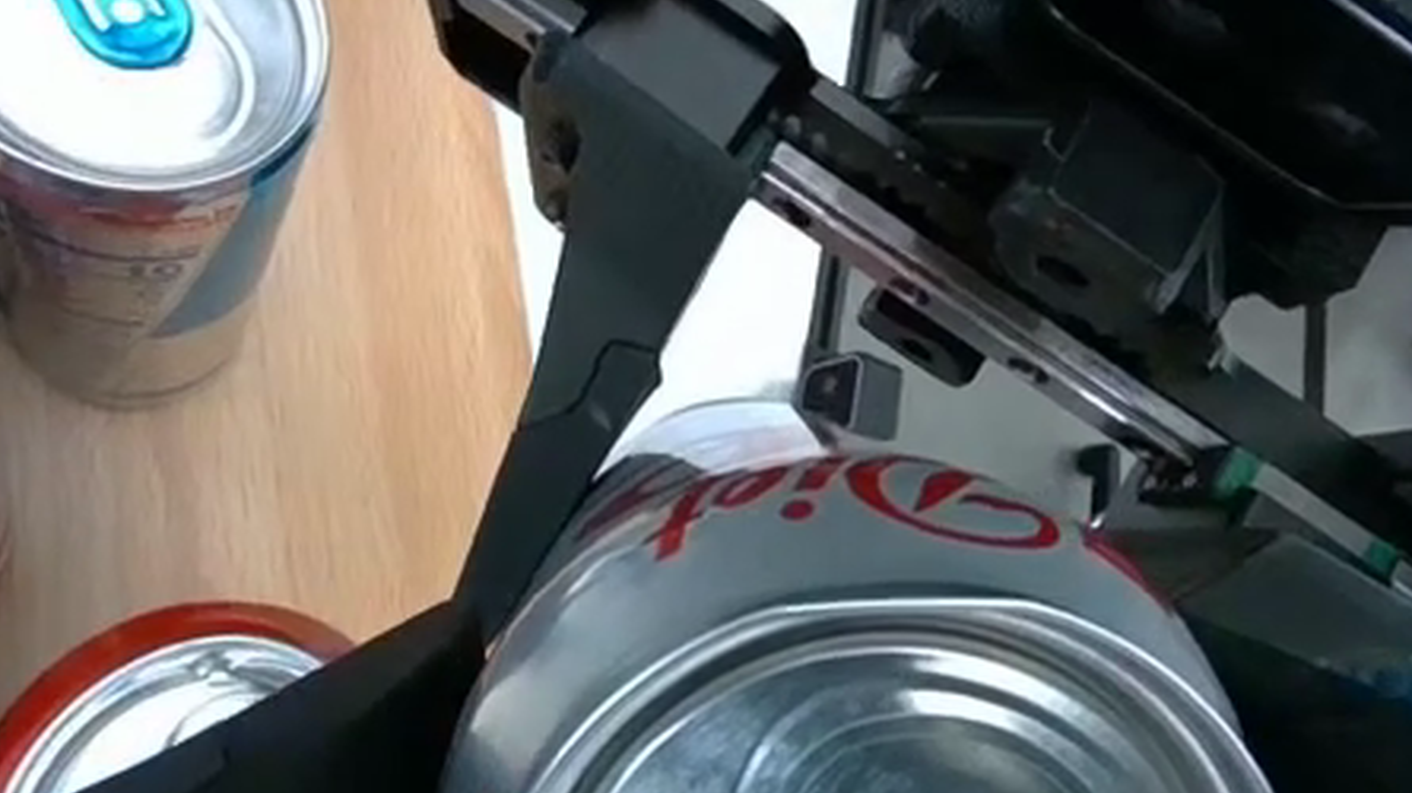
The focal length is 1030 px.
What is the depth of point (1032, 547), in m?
0.07
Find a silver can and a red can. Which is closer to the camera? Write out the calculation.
Silver can: at (858, 788), depth ~ 7.0 cm
Red can: at (195, 661), depth ~ 14.0 cm
Depths: 7.0 < 14.0
Answer: silver can
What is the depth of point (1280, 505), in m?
0.14
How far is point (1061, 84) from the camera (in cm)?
11.6
